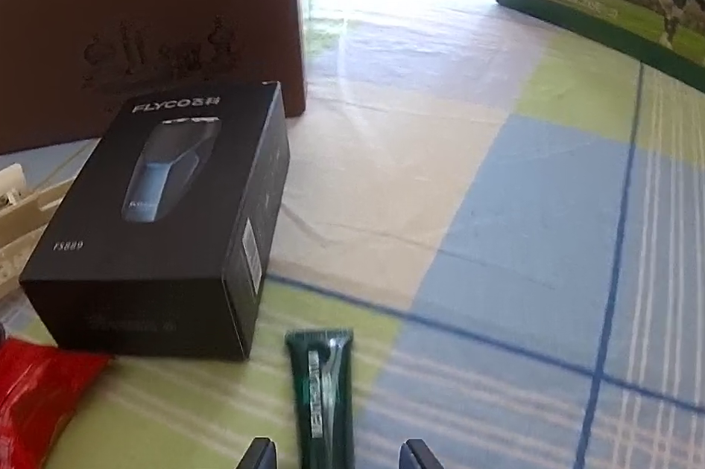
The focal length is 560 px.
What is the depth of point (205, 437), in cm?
18.1
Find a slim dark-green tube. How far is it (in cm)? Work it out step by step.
Position in the image: (326, 399)
Endpoints: (298, 439), (353, 438)
Size in the image = √((353 - 298)² + (439 - 438)²) = 55 px
Actual size ≈ 1.7 cm
Depth = focal length × actual size / size in the image = 560 × 1.7 / 55 = 17.3 cm
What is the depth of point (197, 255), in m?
0.17
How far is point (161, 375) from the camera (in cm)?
19.7
